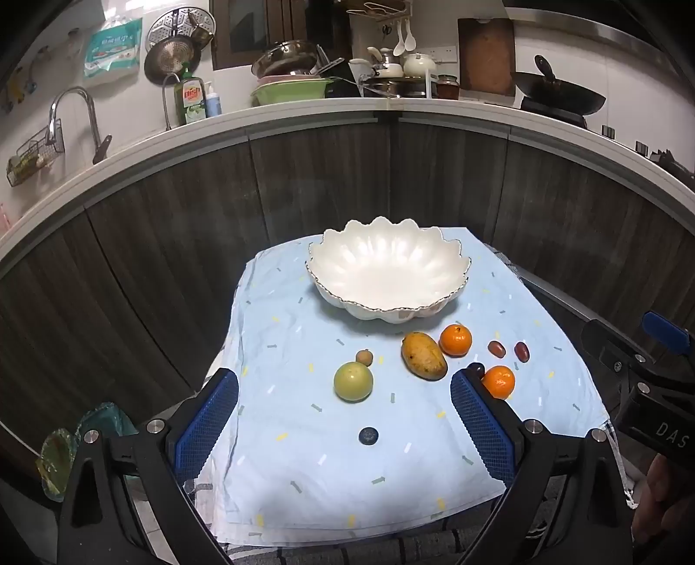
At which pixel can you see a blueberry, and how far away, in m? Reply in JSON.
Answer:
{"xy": [368, 436], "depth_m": 0.262}

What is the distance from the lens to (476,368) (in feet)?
0.989

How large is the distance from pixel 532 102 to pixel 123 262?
112.2 cm

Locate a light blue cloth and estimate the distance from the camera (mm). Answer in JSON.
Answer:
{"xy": [303, 469], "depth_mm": 242}

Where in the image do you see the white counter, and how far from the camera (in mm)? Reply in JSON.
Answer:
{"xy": [391, 104], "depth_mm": 625}

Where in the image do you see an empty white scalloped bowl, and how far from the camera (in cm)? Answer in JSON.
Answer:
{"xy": [347, 260], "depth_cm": 52.5}

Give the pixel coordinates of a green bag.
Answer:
(65, 452)

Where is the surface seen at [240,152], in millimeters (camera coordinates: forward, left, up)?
(499, 228, 314)

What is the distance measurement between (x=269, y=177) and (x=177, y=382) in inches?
25.33

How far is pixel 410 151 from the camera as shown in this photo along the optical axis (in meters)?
0.689

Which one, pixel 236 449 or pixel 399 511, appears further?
pixel 236 449

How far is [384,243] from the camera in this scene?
546 millimetres

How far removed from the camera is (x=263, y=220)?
622 mm

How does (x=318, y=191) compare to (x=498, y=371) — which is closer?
(x=498, y=371)

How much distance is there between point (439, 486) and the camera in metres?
0.213

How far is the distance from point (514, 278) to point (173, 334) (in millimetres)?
819

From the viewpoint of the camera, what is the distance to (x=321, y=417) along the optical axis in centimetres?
29.5

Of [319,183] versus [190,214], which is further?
[319,183]

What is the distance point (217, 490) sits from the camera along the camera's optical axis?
209 millimetres

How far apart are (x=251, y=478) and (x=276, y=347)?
0.196 m

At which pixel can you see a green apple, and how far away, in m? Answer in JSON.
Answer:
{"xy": [353, 381], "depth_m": 0.293}

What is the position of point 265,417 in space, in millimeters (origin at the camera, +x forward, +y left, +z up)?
(293, 96, -151)

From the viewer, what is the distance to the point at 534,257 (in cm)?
52.7
